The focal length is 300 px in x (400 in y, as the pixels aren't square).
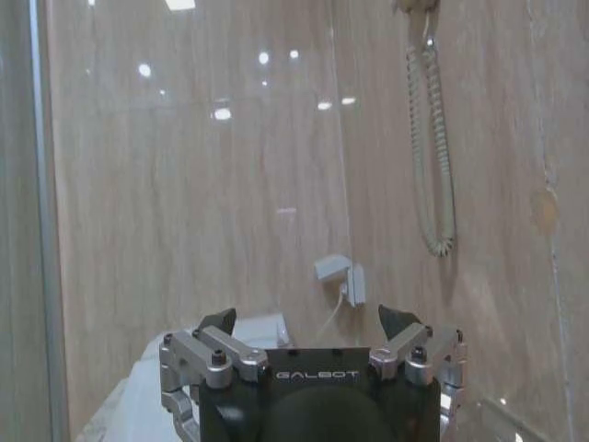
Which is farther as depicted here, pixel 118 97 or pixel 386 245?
pixel 118 97

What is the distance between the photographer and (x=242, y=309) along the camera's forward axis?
3.430ft

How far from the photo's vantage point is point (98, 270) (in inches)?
39.90

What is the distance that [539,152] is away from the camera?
0.859 ft

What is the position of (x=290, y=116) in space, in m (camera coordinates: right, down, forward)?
(-0.025, -0.301, 1.088)

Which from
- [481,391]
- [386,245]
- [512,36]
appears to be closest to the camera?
[512,36]

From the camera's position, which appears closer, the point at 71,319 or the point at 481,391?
the point at 481,391

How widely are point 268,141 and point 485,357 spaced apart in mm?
879

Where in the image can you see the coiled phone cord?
[441, 147]

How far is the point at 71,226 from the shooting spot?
102.4 centimetres

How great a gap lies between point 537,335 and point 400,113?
369 millimetres

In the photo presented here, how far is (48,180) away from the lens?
40.24 inches

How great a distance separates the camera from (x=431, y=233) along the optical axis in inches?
17.89

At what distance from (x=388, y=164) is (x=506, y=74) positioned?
33.9 cm

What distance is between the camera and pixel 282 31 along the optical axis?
1.105 metres

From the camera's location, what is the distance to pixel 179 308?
103.0cm

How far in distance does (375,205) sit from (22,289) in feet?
3.584

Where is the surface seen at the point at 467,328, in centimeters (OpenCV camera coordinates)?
(21.7, 9.8, 37.5)
